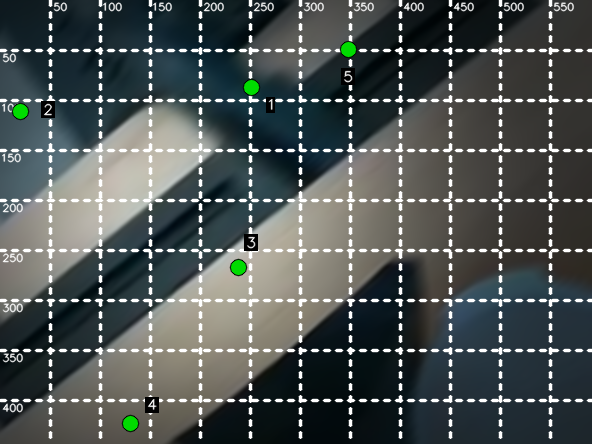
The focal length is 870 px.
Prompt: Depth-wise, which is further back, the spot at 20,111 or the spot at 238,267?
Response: Probably the spot at 20,111.

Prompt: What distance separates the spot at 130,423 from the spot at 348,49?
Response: roughly 8.7cm

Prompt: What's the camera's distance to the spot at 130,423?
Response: About 17.6cm from the camera.

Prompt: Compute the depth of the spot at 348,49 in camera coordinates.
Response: The spot at 348,49 sits about 18.7cm away.

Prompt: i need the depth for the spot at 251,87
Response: Roughly 18.3cm from the viewpoint.

